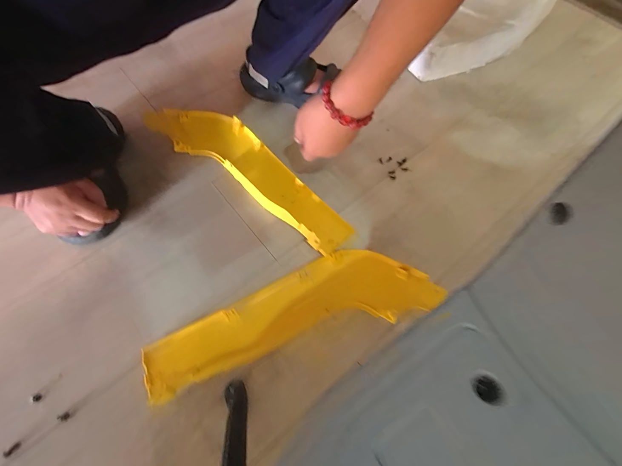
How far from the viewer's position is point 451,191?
1.747ft

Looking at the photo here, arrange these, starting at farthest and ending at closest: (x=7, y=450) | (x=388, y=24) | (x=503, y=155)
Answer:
(x=503, y=155) > (x=7, y=450) > (x=388, y=24)

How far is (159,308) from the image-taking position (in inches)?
16.98

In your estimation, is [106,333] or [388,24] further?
[106,333]

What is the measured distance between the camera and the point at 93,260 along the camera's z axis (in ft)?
1.513

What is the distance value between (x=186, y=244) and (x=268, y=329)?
20.2cm

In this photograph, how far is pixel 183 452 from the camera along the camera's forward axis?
357 mm

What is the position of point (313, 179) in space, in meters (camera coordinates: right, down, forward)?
(0.004, -0.101, 0.530)

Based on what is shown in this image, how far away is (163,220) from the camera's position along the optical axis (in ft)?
1.616

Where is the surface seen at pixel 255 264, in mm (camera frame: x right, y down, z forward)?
(-91, 52, 462)

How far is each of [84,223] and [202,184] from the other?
187 millimetres

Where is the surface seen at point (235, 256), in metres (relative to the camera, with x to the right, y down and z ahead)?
(-0.127, 0.039, 0.467)

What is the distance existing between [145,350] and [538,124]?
2.807 ft

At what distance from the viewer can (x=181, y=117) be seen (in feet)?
1.766

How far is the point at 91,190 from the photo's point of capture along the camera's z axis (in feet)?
1.388

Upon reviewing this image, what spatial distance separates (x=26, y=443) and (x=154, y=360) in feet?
0.558

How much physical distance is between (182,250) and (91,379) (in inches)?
8.35

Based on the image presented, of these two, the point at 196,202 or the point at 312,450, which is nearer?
the point at 312,450

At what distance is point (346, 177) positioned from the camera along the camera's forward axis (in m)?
0.539

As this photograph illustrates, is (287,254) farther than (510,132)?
No

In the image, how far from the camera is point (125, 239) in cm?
47.5

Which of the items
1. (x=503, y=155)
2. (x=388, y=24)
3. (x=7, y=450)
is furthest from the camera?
(x=503, y=155)

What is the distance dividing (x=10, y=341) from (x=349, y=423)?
52.2 cm
